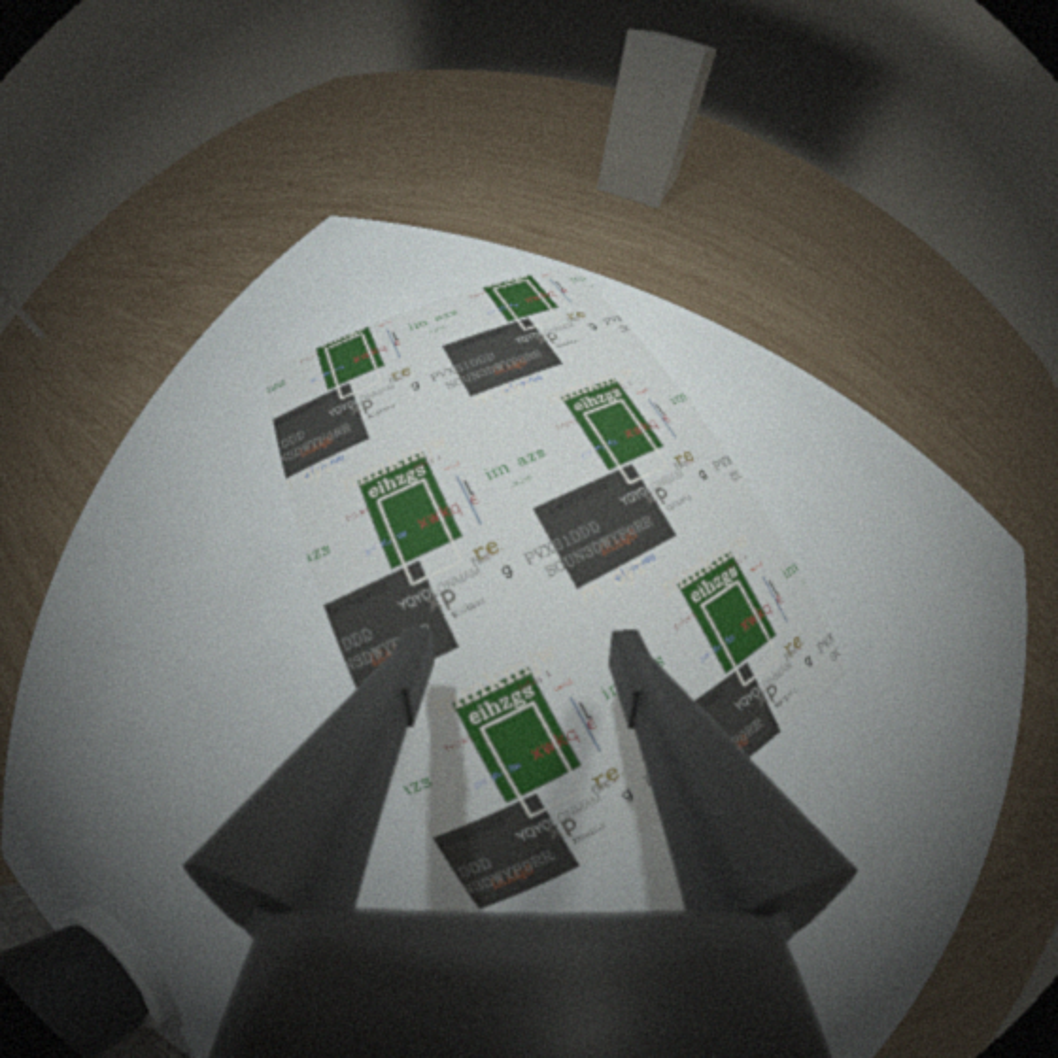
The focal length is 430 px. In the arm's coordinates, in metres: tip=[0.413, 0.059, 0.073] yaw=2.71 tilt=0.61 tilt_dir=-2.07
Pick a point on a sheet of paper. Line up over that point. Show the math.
Sheet of paper: at (528, 556)
Where the gripper would land if it went straight down: (518, 652)
Offset right in the image ~ 0.004 m
Offset up in the image ~ 0.041 m
Image right, in the arm's axes = (cos(yaw), sin(yaw)) = (cos(2.71), sin(2.71)) = (-0.908, 0.418)
Image up, in the arm's axes = (-sin(yaw), cos(yaw)) = (-0.418, -0.908)
Move = offset right * image right + offset up * image up = 0.004 * (-0.908, 0.418) + 0.041 * (-0.418, -0.908) = (-0.021, -0.036) m
Goal = tip + move = (0.413, 0.059) + (-0.021, -0.036) = (0.392, 0.023) m
Length of the move = sqrt((-0.021)**2 + (-0.036)**2) = 0.042 m
Already lined up (within 0.02 m)? 0.042 >= 0.02, so no
